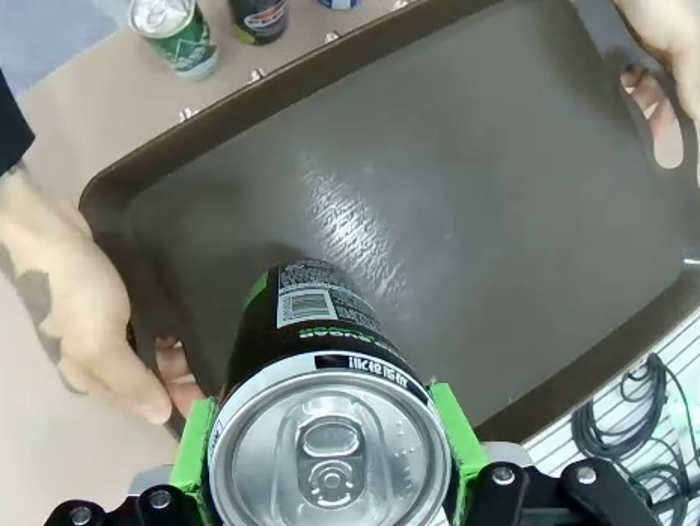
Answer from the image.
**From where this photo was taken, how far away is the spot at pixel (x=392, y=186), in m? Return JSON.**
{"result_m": 0.356}

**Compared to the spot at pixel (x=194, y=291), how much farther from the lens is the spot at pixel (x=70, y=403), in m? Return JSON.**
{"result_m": 0.155}

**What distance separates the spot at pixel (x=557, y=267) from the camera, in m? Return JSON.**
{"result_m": 0.376}

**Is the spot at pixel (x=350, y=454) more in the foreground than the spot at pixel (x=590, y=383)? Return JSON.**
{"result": true}

